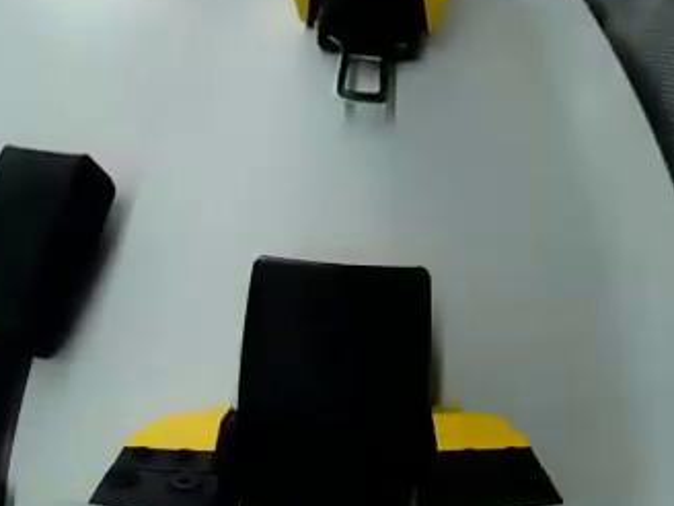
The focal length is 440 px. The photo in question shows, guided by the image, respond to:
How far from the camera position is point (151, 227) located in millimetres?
153

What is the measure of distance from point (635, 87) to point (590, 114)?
0.073m

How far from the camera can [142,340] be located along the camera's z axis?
0.136 meters

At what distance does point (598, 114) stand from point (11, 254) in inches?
10.18

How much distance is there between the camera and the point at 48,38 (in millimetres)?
203

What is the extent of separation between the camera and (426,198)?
160 mm

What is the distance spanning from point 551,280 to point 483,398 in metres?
0.050

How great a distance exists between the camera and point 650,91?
19.8 centimetres

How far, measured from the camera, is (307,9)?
0.634ft

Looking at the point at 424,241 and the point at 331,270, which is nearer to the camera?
the point at 331,270

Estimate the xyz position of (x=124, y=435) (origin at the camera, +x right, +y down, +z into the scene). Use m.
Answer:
(-0.068, 0.062, 0.122)

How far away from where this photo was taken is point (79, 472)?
115 mm

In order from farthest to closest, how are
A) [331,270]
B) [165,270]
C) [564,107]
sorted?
1. [564,107]
2. [165,270]
3. [331,270]

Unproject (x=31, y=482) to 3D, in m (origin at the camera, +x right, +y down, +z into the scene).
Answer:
(-0.105, 0.086, 0.111)

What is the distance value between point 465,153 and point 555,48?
0.104 metres

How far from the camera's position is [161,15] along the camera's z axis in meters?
0.207

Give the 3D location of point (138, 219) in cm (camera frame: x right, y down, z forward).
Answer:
(-7.6, -1.2, 15.4)

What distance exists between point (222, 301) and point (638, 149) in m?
0.199

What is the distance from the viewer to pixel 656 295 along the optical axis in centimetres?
14.3

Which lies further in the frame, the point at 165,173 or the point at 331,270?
the point at 165,173

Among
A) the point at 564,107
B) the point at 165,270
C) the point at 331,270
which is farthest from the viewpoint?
the point at 564,107

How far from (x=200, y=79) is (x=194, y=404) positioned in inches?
5.59

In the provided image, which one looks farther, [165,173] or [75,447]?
[165,173]
